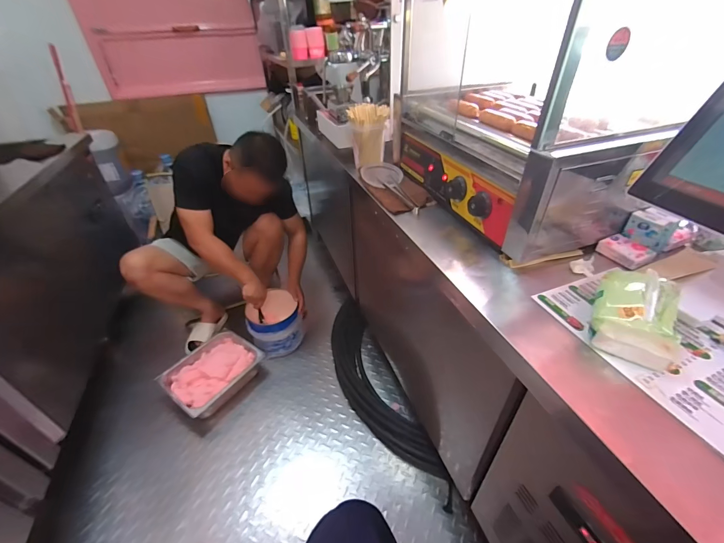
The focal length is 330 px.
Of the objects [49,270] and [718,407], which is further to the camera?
[49,270]

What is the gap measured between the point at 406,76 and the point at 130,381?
6.243 feet

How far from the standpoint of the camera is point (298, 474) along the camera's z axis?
1059 millimetres

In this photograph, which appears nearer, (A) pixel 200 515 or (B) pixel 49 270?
(A) pixel 200 515

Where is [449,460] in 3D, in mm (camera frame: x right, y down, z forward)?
(288, 625, 1081)

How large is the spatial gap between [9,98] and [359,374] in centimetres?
204.4

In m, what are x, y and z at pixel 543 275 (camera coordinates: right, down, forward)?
(0.333, 0.008, 0.601)

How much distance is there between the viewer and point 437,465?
1.059 metres

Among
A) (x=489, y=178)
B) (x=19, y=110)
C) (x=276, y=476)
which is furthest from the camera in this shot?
(x=19, y=110)

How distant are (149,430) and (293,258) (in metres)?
0.849

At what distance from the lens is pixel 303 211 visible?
6.783 ft

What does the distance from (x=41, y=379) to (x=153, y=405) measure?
0.443 m

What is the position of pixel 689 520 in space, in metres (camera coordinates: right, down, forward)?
(0.313, 0.238, 0.313)

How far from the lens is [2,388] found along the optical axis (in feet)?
2.821

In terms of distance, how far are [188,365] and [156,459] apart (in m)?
0.322

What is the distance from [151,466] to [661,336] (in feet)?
4.613

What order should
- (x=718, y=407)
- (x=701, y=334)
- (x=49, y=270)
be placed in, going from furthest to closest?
(x=49, y=270)
(x=701, y=334)
(x=718, y=407)

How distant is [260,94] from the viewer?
2.208 metres

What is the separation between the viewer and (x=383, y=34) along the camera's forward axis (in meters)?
0.955

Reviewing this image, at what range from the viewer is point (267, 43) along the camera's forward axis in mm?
1630

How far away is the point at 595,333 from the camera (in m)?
0.457

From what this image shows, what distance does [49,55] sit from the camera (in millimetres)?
1655

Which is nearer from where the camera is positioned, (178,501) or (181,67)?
(178,501)
